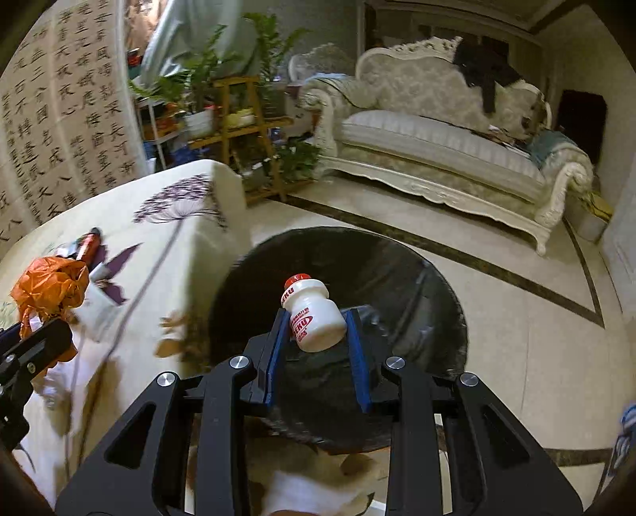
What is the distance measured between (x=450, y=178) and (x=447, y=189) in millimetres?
68

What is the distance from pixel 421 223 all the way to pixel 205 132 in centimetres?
123.5

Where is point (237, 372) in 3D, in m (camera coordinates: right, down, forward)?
(-0.026, 0.037, 0.069)

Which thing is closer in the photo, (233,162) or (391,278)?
(391,278)

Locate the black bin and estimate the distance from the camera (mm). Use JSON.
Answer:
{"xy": [398, 286], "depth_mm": 306}

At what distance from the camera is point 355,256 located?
1.144 feet

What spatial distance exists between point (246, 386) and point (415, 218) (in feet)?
4.549

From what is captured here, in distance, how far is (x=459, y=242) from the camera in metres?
1.156

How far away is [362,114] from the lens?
1.306 metres

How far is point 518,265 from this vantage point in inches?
39.79

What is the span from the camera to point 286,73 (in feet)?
7.602

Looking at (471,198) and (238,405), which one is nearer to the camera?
(238,405)

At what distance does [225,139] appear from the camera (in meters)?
1.041

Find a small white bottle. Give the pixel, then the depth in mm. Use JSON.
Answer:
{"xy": [312, 316], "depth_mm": 109}

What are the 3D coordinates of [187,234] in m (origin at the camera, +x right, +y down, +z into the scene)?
(-0.129, -0.021, 0.216)

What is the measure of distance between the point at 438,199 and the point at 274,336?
1.451 m

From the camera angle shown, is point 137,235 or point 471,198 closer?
point 137,235

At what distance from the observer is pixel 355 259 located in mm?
350

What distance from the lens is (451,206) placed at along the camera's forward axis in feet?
4.173
